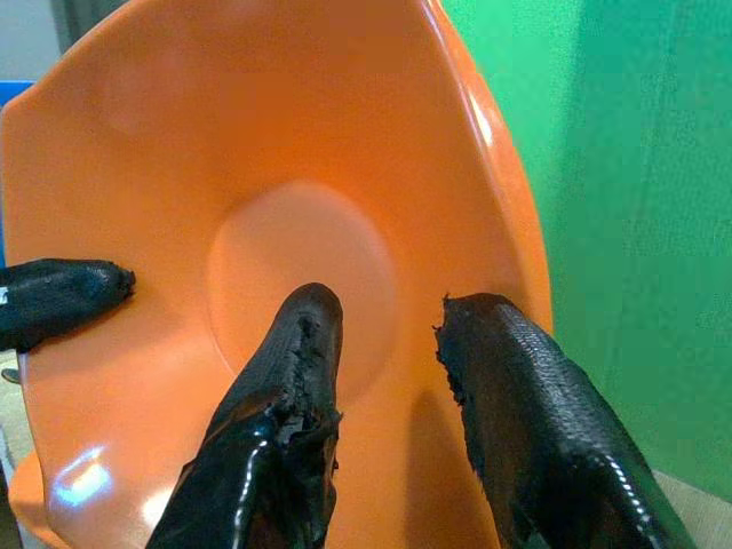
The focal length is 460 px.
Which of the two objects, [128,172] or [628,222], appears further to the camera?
[628,222]

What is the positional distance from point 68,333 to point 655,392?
360 mm

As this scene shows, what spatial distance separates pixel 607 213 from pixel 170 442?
30.3cm

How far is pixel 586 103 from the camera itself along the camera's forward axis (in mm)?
317

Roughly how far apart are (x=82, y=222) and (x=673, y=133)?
328 millimetres

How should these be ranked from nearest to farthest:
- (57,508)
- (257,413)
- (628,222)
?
(257,413) → (57,508) → (628,222)

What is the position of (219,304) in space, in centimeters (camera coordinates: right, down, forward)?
(-6.7, 1.6, 21.2)

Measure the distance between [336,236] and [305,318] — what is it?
9.8 cm

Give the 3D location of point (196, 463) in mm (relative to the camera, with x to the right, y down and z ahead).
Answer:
(-22, 25, 60)

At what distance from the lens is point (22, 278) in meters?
0.179

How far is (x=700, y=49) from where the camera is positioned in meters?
0.266

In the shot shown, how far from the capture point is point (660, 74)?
28.2 centimetres

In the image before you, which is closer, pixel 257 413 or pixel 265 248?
pixel 257 413

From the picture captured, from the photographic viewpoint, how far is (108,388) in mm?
200

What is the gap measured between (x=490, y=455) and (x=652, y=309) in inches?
11.86

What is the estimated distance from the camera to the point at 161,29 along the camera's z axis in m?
0.150

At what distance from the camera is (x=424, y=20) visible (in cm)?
9.6

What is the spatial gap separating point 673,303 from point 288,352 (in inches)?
12.49

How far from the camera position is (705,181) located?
27.8 cm

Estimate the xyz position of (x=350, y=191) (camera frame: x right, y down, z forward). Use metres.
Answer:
(-0.005, -0.028, 0.166)

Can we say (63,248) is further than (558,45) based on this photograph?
No

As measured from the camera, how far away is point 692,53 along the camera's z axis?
0.269m

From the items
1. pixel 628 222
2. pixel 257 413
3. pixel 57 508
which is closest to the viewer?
pixel 257 413
